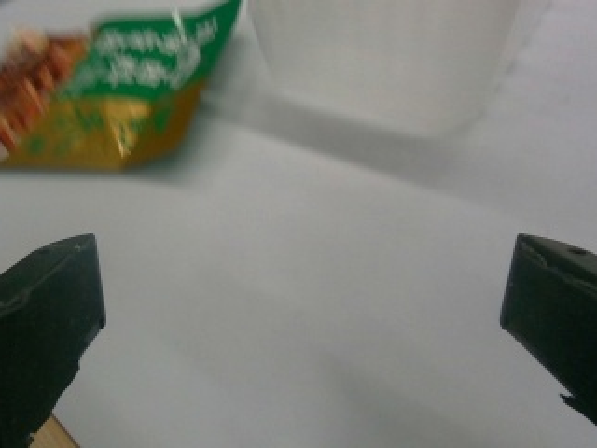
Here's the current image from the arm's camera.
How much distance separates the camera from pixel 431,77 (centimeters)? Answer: 19 cm
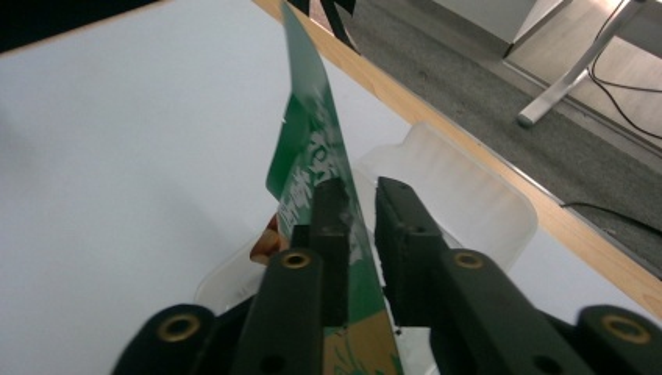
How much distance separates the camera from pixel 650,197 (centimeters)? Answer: 120 cm
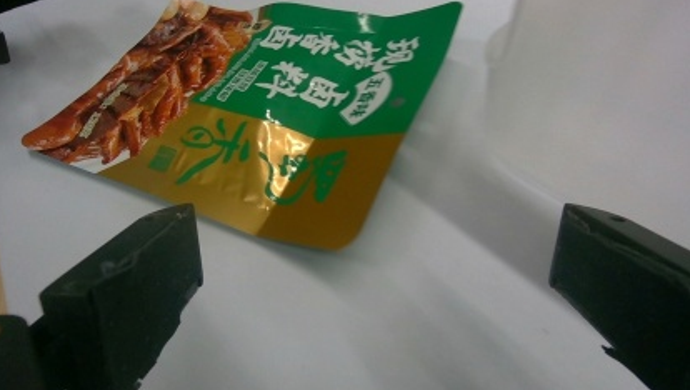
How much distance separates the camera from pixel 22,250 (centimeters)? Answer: 18 cm
